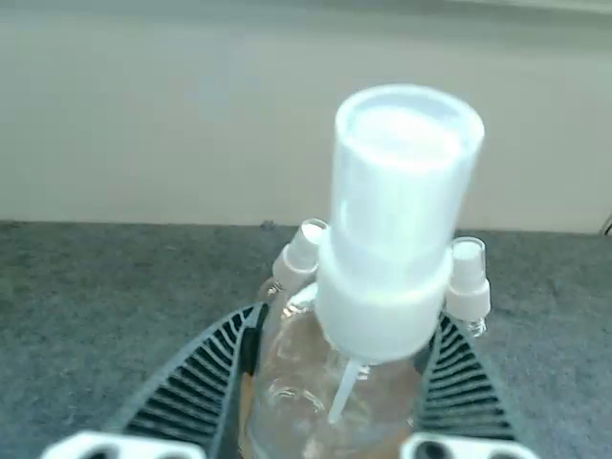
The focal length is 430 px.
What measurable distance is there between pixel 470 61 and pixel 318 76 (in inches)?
5.33

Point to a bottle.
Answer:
(297,383)

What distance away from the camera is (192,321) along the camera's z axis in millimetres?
360

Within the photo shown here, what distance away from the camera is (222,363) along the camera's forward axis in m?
0.09

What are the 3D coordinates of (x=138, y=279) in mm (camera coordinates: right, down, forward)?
(-164, 45, 397)

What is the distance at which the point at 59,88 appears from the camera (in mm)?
386

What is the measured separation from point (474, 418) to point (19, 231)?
489 millimetres

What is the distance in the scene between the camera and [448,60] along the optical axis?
1.257 ft

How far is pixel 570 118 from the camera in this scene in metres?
0.42

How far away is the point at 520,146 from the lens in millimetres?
437

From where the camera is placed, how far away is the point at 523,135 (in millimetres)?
429

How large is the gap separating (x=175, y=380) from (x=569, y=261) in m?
0.48

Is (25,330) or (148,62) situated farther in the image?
(148,62)

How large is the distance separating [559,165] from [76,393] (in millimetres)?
482

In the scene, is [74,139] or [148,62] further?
[74,139]

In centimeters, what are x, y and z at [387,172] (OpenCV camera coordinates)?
(1.2, -1.0, 7.4)

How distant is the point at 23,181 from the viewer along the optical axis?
0.43 metres

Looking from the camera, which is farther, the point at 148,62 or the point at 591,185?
the point at 591,185
